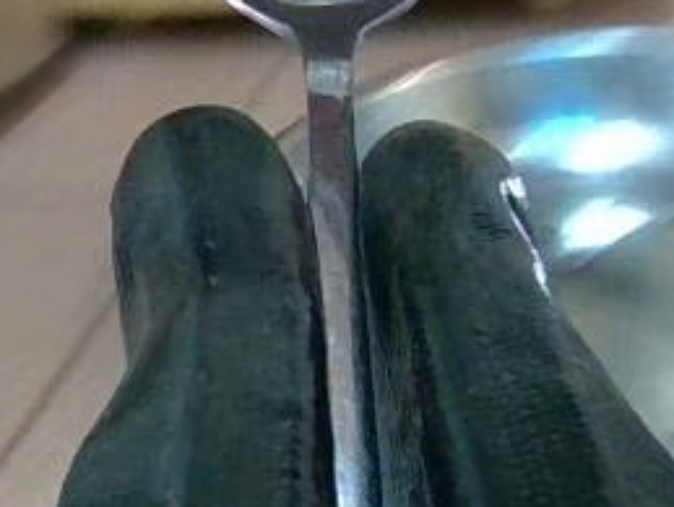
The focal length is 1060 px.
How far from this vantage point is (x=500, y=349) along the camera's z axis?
2.72 inches

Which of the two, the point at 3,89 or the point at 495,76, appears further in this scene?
the point at 3,89

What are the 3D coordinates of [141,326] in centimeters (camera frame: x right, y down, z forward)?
(-1.4, 0.5, 7.6)

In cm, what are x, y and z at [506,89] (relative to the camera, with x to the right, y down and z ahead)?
(3.9, -3.8, 24.7)

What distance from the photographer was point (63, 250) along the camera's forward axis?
25.6 cm

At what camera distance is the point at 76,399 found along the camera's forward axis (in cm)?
21.1

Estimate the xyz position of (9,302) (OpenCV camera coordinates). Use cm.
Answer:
(-7.6, 1.2, 24.0)

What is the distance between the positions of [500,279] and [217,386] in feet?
0.075

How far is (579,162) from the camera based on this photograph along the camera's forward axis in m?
0.243

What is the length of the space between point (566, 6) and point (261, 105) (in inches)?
4.18

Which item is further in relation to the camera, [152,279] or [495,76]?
[495,76]

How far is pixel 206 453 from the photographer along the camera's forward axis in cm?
6.1

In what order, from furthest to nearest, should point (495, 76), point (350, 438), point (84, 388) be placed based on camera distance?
point (495, 76) > point (84, 388) > point (350, 438)

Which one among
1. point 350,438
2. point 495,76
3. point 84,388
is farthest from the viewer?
point 495,76

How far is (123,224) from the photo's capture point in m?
0.092

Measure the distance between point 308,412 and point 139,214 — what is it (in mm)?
32

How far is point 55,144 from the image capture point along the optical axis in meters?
0.302

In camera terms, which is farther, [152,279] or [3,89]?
[3,89]

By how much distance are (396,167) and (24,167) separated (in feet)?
0.718

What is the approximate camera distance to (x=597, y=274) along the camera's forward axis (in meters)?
0.220

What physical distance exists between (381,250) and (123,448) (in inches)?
1.32

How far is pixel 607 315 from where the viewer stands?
0.211 m

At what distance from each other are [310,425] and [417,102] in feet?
0.629
